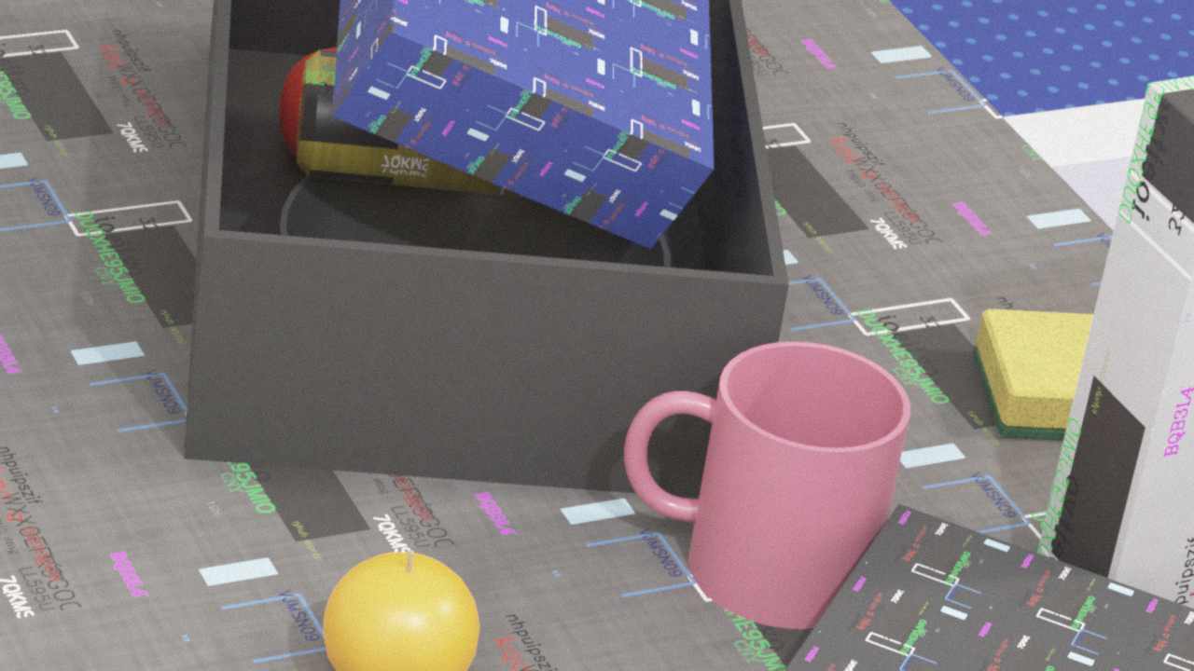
Q: does the camera sit more than 0.7 m from the mug @ (779,490)
Yes or no?
A: Yes.
Q: does the camera sit more than 1.4 m from the point at (587,390)
Yes or no?
A: Yes.
Q: does the camera sit more than 1 m from the point at (201,576)
Yes or no?
A: Yes.
Q: does the camera sit more than 3 m from the point at (1053,275)
Yes or no?
A: No.
Q: does the camera sit more than 0.7 m from the point at (391,410)
Yes or no?
A: Yes.
Q: does the camera sit more than 1 m from the point at (222,53)
Yes or no?
A: Yes.
Q: Depth check: which is nearer the camera, the point at (752,47) or the point at (1121,162)?
A: point at (752,47)
Q: Calculate the distance from the point at (201,576) to the point at (391,410). (Unit: metres) Number only.
A: 0.12
